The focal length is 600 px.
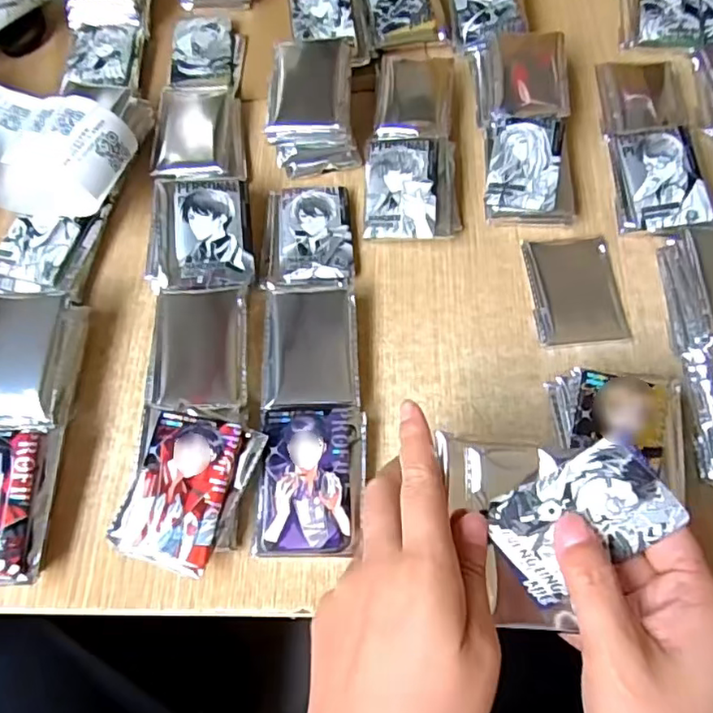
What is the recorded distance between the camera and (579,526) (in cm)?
28.4

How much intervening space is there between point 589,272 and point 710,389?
4.56 inches

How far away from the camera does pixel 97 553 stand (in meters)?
0.354

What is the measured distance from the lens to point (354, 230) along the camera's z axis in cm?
45.9

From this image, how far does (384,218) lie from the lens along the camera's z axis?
1.454 ft

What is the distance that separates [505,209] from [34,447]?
36.0cm

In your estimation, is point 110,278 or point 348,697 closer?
point 348,697

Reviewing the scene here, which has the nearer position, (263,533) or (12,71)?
(263,533)

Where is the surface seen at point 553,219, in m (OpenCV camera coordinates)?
(0.152, -0.106, 0.461)

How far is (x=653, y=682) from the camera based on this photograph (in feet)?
0.785

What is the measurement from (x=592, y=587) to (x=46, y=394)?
32.3cm

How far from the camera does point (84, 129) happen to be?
414 millimetres

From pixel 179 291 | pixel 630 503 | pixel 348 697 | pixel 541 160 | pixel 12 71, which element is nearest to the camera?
pixel 348 697

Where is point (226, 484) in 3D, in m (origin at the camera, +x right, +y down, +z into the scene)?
(-0.076, 0.075, 0.351)

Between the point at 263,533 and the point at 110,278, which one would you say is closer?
the point at 263,533

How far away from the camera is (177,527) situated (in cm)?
33.9

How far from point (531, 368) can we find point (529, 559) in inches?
6.18

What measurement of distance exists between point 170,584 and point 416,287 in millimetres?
258

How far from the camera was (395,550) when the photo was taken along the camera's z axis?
0.283 m

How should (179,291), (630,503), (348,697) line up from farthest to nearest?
(179,291), (630,503), (348,697)

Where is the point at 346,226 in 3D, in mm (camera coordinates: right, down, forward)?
(-8, -99, 452)

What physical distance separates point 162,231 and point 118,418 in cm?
13.9

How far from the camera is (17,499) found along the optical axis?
0.339 meters
